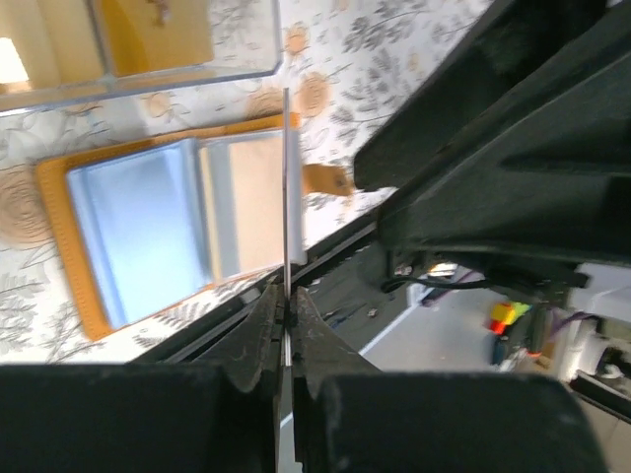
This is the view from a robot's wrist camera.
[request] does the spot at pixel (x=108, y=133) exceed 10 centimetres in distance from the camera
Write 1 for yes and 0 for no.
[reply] 1
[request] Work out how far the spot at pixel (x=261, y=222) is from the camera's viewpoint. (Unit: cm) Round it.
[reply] Approx. 27 centimetres
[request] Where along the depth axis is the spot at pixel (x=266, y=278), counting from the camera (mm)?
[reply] Approx. 323 millimetres
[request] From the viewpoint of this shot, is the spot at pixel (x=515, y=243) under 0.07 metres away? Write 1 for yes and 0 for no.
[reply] 0
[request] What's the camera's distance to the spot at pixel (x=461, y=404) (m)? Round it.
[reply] Approx. 0.03 metres
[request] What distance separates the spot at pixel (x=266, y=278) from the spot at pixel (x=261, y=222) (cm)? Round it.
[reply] Approx. 6 centimetres
